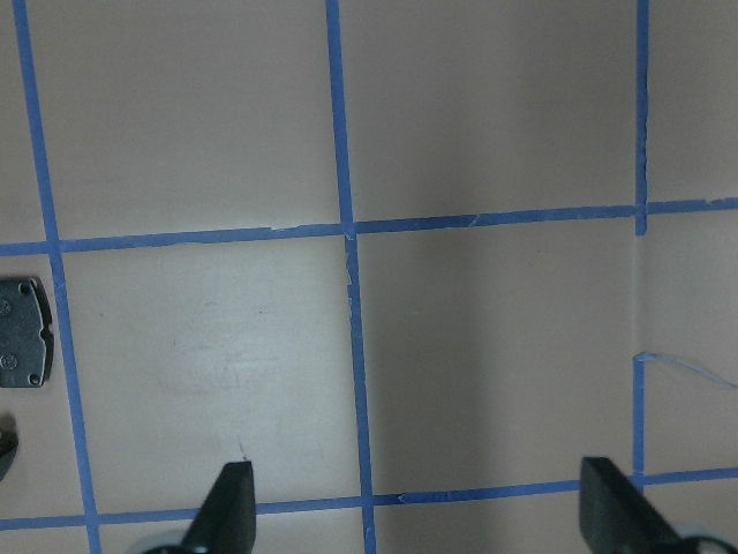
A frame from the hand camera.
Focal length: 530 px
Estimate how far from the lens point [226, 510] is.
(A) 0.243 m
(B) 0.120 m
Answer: B
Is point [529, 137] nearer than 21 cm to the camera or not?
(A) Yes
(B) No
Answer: B
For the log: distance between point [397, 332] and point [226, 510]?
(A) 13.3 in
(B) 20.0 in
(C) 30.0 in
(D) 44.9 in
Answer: A
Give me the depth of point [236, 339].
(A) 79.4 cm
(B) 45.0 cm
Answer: B
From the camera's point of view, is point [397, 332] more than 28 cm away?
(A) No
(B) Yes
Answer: B
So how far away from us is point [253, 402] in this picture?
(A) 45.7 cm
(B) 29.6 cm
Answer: A
